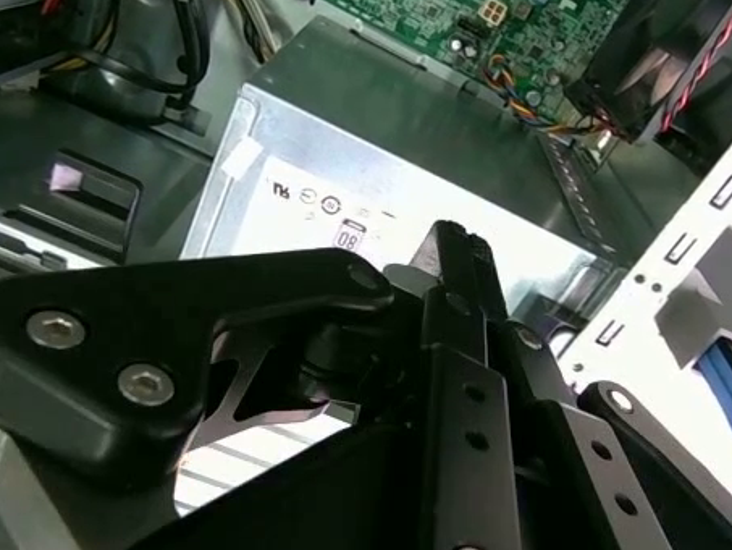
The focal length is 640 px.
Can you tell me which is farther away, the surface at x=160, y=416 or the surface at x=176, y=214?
The surface at x=176, y=214
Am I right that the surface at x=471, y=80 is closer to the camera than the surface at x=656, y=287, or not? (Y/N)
N
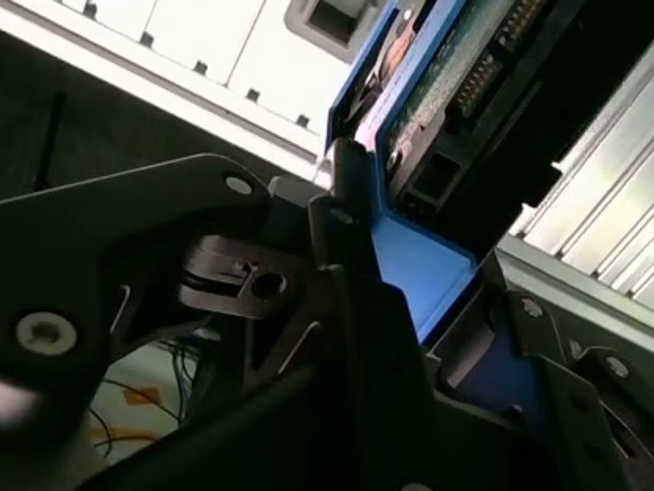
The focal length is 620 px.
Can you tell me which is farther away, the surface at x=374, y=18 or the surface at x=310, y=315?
The surface at x=374, y=18
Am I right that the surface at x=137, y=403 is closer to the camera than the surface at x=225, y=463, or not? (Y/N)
N
